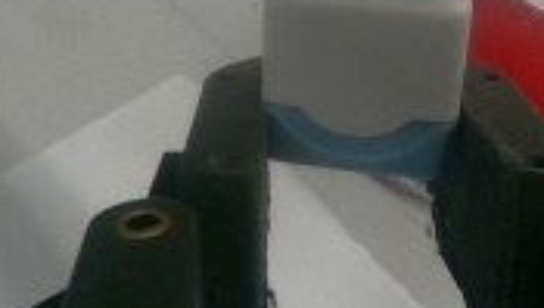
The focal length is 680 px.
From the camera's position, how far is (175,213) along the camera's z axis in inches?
2.83

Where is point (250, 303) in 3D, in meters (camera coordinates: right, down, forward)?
(-0.002, 0.016, 0.077)

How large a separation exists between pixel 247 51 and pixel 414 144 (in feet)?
0.422

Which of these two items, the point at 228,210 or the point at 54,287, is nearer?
the point at 228,210

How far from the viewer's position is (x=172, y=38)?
0.202 m

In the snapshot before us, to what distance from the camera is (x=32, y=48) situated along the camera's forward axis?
0.638 ft

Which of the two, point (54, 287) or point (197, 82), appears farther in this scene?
point (197, 82)

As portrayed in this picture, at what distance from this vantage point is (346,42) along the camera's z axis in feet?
0.243

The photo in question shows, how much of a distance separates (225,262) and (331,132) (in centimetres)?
1.9

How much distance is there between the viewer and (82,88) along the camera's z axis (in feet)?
0.612

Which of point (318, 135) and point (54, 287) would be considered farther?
point (54, 287)

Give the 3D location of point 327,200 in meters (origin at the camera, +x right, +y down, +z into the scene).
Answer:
(0.014, 0.011, 0.173)

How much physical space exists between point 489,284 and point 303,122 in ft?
0.094

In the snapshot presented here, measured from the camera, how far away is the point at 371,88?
0.075 meters

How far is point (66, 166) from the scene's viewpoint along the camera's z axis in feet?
0.558

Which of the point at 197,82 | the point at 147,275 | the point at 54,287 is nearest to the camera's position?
the point at 147,275

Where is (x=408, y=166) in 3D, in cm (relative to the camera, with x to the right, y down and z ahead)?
(1.7, 0.1, 8.4)

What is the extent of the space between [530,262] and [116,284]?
45 mm

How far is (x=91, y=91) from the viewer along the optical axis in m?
0.186

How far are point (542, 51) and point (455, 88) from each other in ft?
0.448

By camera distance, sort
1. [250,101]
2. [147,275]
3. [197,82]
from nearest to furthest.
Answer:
[147,275] < [250,101] < [197,82]

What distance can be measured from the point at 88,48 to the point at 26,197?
0.174 feet

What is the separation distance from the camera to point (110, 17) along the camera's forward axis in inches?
8.10
